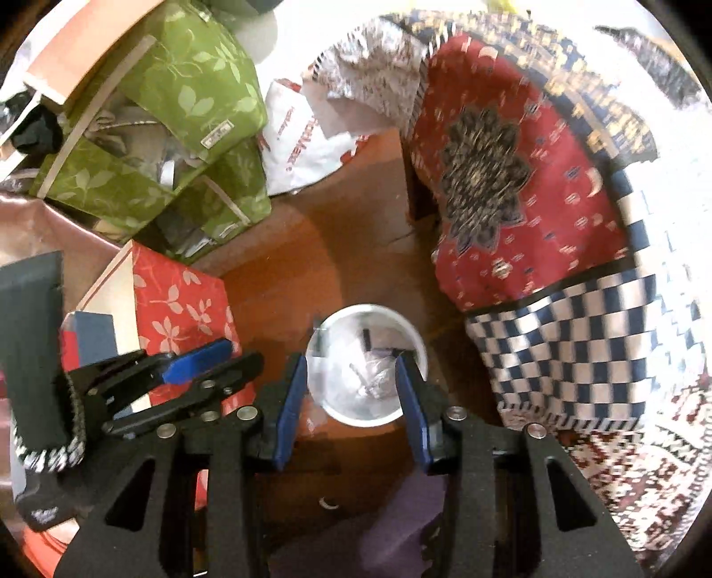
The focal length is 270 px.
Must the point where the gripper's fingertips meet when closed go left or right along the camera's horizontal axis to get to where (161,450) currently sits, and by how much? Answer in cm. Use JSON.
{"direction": "left", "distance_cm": 5.4}

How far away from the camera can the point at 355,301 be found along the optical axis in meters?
0.623

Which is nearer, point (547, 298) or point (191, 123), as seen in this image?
point (547, 298)

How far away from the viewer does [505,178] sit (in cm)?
14.6

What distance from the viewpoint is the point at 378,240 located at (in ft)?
2.113

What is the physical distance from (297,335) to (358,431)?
26.3 cm

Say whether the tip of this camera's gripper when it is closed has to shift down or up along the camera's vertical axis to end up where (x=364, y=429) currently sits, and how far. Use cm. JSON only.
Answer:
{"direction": "down", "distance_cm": 25.8}

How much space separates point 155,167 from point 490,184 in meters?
0.510

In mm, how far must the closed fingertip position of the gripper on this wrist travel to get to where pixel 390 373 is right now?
434

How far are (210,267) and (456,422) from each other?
82.6cm

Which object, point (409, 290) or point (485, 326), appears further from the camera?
point (409, 290)

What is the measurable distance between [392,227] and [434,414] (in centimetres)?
60.2

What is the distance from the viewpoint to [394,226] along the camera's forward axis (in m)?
0.641

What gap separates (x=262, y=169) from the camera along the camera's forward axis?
681mm

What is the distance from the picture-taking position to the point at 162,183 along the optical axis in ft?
1.292

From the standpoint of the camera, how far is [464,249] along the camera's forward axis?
0.193 meters

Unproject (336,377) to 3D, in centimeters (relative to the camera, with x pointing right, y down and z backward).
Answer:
(-2.2, 16.0, -51.5)

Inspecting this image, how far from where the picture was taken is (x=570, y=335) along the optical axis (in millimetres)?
136

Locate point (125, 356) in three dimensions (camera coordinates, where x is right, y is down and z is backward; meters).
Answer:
(-0.156, 0.044, -0.142)

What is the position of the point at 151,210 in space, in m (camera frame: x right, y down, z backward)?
(-0.393, -0.168, -0.428)

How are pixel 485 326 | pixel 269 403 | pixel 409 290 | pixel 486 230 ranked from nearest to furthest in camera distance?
pixel 269 403 → pixel 486 230 → pixel 485 326 → pixel 409 290

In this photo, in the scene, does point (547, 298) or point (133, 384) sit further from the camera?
point (547, 298)

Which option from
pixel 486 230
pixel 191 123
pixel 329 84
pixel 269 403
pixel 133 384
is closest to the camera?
pixel 269 403

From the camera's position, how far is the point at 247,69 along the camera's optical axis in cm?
33.7

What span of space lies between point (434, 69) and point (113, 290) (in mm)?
636

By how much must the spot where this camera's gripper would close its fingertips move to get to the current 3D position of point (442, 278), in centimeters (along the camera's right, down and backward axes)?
(8.0, -5.0, -9.5)

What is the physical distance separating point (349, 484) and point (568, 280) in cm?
60.9
